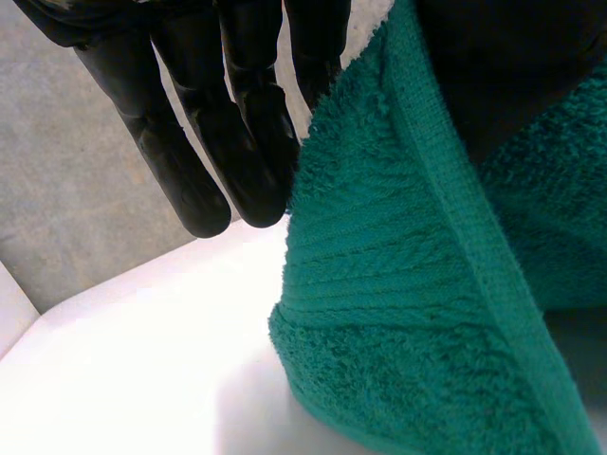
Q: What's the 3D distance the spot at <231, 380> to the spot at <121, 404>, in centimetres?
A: 10.1 cm
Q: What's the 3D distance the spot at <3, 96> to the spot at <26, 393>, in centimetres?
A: 45.7 cm
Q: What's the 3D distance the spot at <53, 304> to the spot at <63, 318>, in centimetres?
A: 10.9 cm
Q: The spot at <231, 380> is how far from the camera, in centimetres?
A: 27.5 cm
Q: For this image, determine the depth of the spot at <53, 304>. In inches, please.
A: 25.6 in
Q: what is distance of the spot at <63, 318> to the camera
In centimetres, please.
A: 56.7 cm
